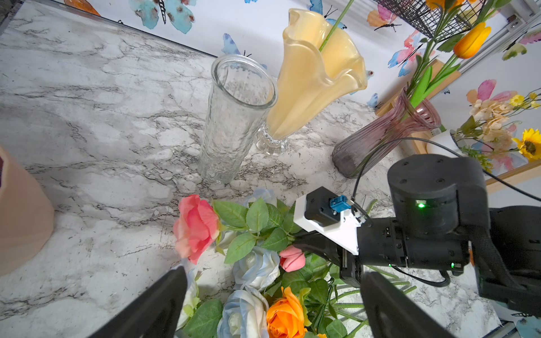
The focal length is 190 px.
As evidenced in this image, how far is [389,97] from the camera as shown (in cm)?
73.3

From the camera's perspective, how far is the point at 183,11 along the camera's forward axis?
0.428m

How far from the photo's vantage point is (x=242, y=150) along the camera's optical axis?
0.907 ft

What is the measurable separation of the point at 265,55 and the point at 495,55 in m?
0.709

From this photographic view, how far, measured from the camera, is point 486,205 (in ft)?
0.464

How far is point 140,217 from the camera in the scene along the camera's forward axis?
0.284m

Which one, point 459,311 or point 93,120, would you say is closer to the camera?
point 93,120

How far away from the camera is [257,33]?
487mm

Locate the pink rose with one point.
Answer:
(196, 227)

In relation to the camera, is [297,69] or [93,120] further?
[93,120]

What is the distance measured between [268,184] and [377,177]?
0.355 m

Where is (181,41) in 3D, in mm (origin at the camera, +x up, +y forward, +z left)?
(306, 474, 228)

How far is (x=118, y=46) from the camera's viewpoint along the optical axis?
39.6cm

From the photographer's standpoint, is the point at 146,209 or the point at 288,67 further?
the point at 146,209

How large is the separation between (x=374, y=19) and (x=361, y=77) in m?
0.377

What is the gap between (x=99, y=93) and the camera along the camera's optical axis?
33.8 cm

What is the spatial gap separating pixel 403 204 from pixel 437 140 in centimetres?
56.4

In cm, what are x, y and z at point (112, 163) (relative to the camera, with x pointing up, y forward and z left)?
(1.3, 29.9, 25.4)
